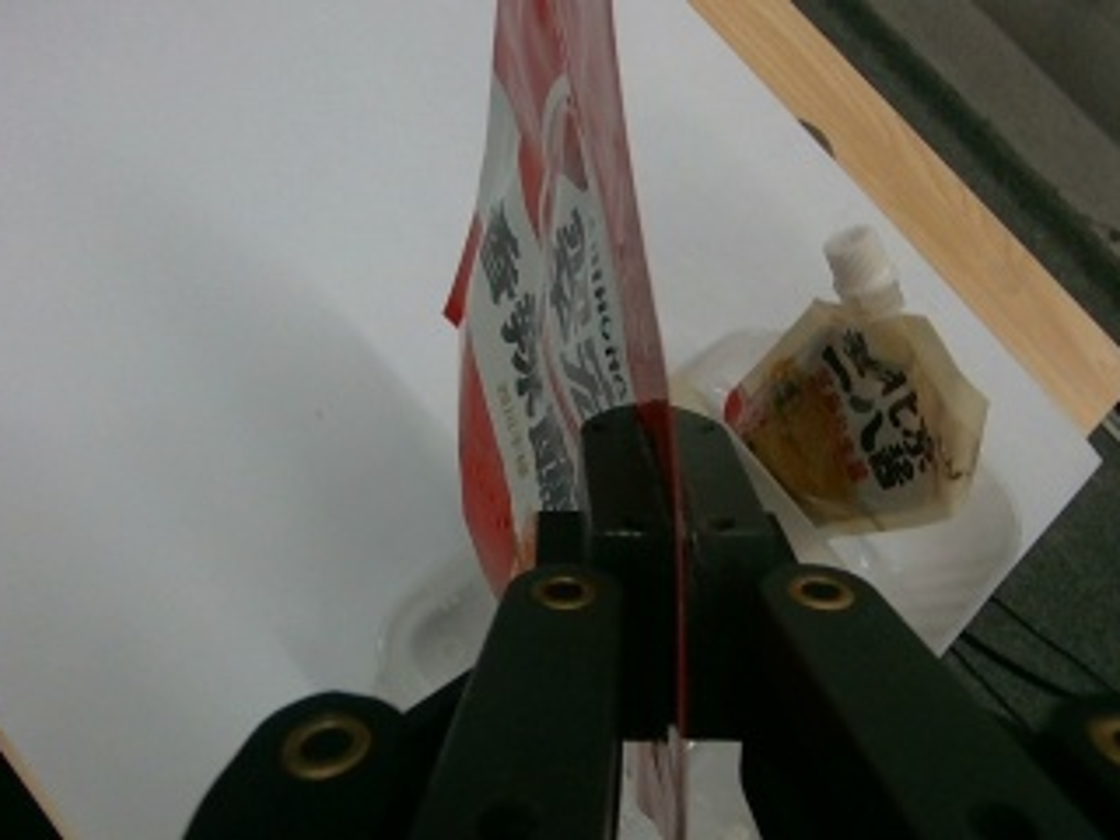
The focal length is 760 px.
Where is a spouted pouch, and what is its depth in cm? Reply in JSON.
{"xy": [869, 428], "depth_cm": 28.2}
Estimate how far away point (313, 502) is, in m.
0.335
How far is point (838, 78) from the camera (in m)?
0.503
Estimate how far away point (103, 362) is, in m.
0.334
